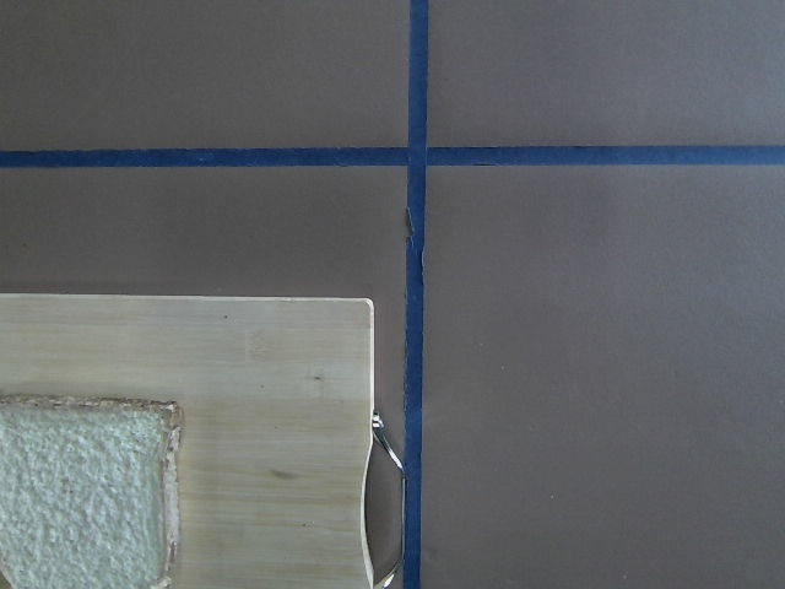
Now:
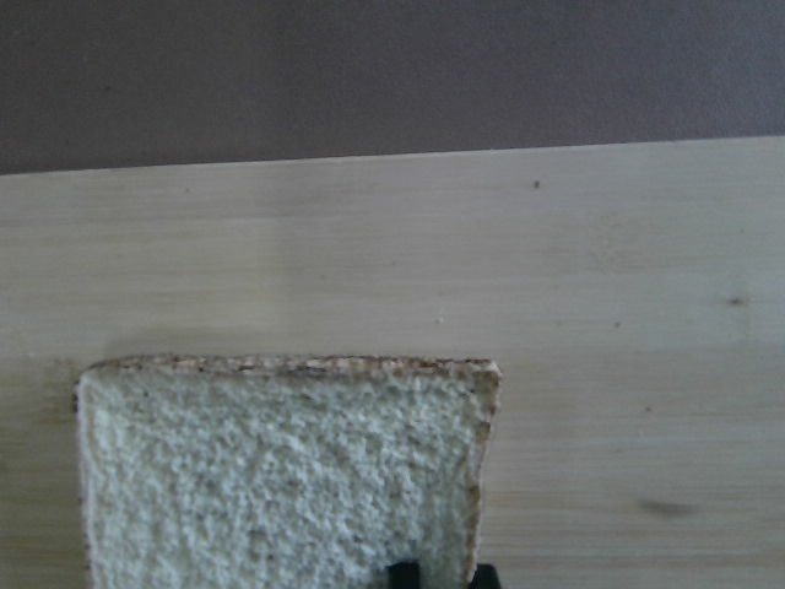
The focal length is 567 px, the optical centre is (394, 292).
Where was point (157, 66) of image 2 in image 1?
[46, 238]
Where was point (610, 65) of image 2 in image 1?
[275, 251]
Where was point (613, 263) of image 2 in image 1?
[261, 356]
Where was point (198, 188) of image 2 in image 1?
[62, 308]
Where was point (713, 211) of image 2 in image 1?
[309, 334]
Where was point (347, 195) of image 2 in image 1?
[135, 316]
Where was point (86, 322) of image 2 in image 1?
[8, 372]
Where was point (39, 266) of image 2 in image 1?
out of view
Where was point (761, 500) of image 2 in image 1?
[328, 472]
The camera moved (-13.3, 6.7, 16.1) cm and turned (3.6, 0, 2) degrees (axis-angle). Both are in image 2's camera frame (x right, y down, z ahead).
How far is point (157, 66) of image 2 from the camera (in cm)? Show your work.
Match in image 1: (46, 238)
Lens distortion: small
Without the rotation = (46, 238) rotated by (-3.6, 0, -2) degrees = (46, 286)
Shift in y = 286 − 66 = 220 px
Pixels from centre = 286 − 292 = -6 px
Depth = (focal length × move down − pixels from centre × move ahead) ÷ shift = (567 × 6.7 − (-6) × 16.1) ÷ 220 = (3798.9 − (-96.6)) ÷ 220 = 3895.5 ÷ 220 = 17.7 cm
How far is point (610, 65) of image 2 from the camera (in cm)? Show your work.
Match in image 1: (275, 251)
Lens distortion: small
Without the rotation = (275, 251) rotated by (-3.6, 0, -2) degrees = (275, 291)
Shift in x = 275 − 610 = -335 px
Pixels from centre = 275 − 394 = -119 px
Depth = (focal length × move right − pixels from centre × move ahead) ÷ shift = (567 × (-13.3) − (-119) × 16.1) ÷ (-335) = (-7541.1 − (-1915.9)) ÷ (-335) = -5625.2 ÷ (-335) = 16.8 cm
